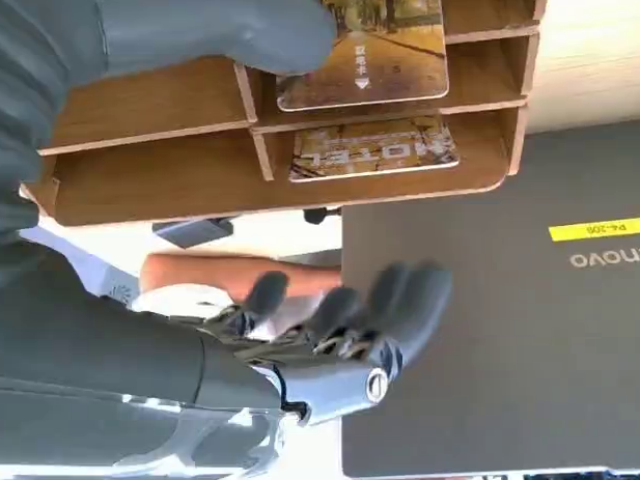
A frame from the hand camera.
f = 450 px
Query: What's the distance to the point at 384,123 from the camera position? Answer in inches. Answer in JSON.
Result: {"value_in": 6.9}
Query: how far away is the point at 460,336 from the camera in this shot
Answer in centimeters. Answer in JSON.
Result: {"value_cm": 26.2}
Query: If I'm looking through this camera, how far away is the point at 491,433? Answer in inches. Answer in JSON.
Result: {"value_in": 9.0}
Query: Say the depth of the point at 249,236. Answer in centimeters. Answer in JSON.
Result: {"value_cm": 52.5}
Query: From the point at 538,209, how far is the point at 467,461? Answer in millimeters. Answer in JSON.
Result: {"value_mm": 172}
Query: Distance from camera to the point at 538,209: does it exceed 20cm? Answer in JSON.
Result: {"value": true}
